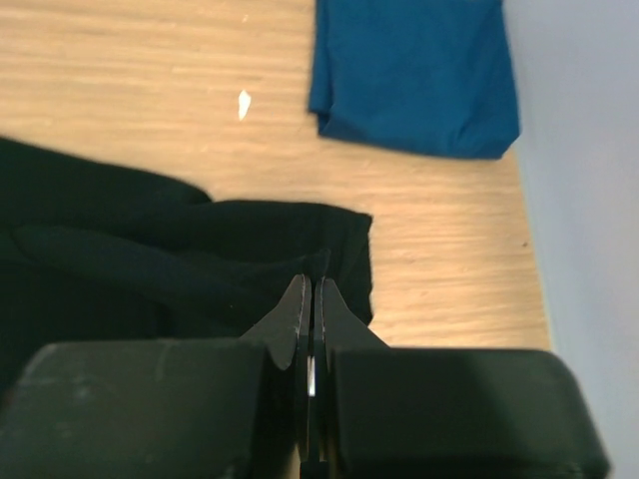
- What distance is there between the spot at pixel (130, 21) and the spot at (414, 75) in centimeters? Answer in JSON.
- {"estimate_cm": 28.7}
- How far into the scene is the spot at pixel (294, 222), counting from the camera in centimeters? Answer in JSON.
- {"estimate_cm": 36.0}
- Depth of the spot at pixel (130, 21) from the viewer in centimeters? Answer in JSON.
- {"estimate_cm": 37.7}
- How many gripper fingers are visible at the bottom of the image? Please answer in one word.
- Two
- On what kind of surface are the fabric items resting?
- A light wood-grain surface
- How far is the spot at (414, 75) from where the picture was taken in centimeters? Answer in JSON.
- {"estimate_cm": 40.3}
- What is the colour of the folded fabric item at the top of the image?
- The folded fabric item at the top is blue.
